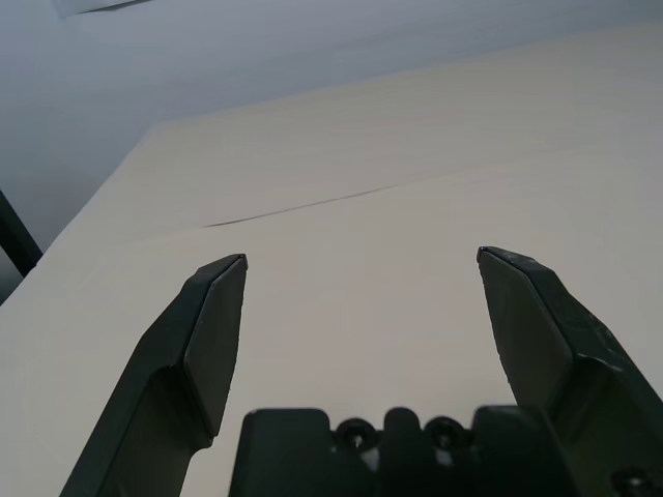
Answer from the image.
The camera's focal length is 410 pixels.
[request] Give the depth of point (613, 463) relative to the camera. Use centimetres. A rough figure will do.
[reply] 7 cm
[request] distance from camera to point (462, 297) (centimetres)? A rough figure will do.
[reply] 27 cm
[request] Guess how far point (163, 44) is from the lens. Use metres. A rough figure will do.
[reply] 0.88 m
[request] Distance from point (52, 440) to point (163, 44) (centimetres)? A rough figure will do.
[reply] 88 cm
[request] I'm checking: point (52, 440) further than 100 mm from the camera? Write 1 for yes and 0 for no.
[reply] 1
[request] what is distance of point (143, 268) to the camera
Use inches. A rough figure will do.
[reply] 15 in
